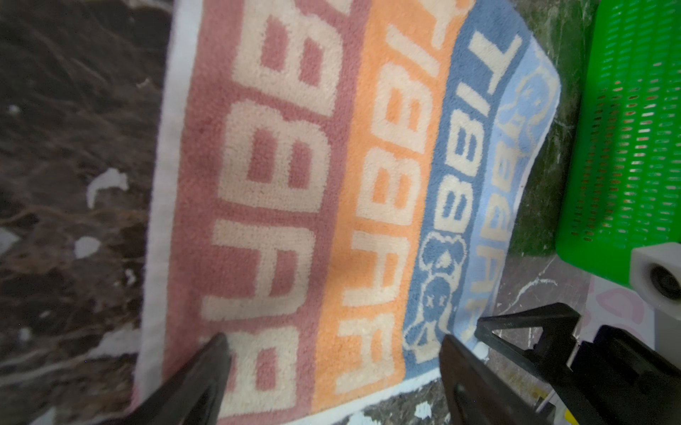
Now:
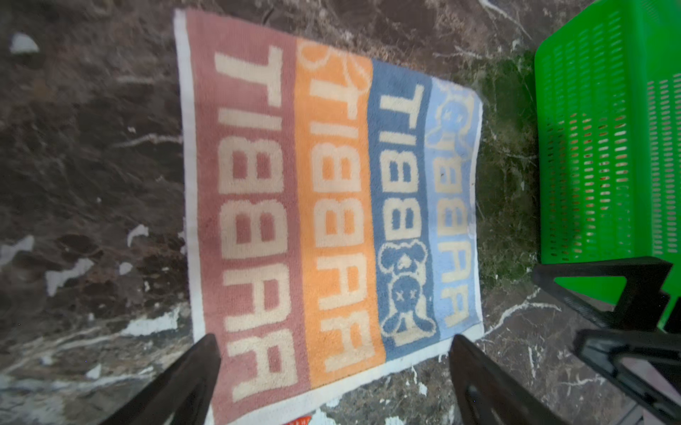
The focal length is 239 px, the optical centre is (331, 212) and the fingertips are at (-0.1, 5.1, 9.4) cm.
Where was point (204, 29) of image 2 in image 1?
out of view
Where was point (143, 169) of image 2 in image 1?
[109, 59]
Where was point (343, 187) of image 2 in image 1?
[405, 141]
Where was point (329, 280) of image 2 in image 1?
[362, 267]
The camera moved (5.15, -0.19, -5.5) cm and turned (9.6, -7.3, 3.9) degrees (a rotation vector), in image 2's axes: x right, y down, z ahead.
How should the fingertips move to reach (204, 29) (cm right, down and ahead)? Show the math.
Match in image 1: out of view, so can't triangulate
Estimated depth: about 14.9 cm
Right of the camera: about -7.9 cm
Down from the camera: about -10.7 cm
From the fingertips = (right, down, depth) - fingertips = (-7.9, -10.7, 14.9) - (-0.1, 5.1, 9.4) = (-7.8, -15.8, 5.5) cm
Between the fingers? no
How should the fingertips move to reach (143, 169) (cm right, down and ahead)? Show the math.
Match in image 1: (109, 59)
Lens distortion: small
Without the rotation = (109, 59) rotated by (-9.6, 7.3, -3.9) degrees = (167, 133)
Disparity in y = 133 - 169 = -36 px
Pixels from centre = 133 - 212 = -79 px
Depth = (focal length * move down - pixels from centre * move ahead) / disparity = (239 * (-0.19) - (-79) * (-5.5)) / (-36) = (-45.41 - 434.5) / (-36) = -479.91 / (-36) = 13.3 cm
Right of the camera: about -10.5 cm
Down from the camera: about -2.2 cm
From the fingertips = (right, down, depth) - fingertips = (-10.5, -2.2, 13.3) - (-0.1, 5.1, 9.4) = (-10.4, -7.3, 3.9) cm
Between the fingers? no
